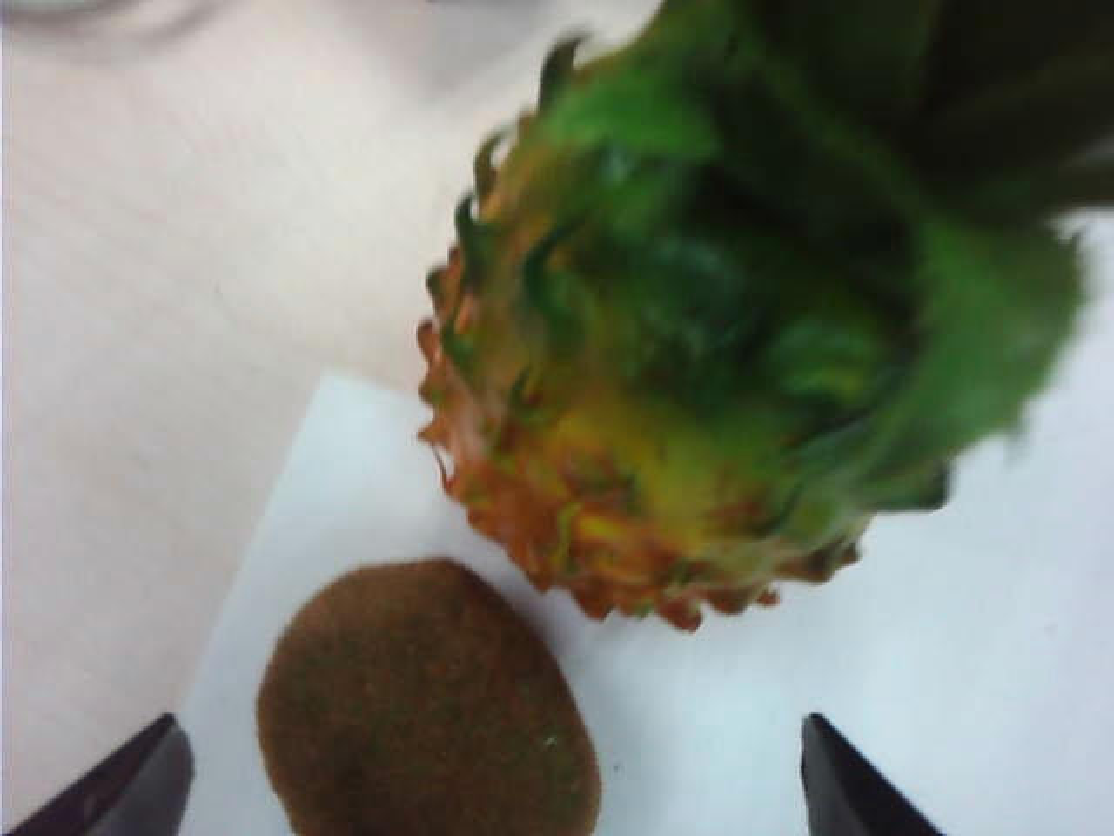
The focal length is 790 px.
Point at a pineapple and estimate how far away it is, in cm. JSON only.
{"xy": [756, 274], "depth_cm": 9.2}
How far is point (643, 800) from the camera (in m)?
0.180
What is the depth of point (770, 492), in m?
0.103
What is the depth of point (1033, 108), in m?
0.069
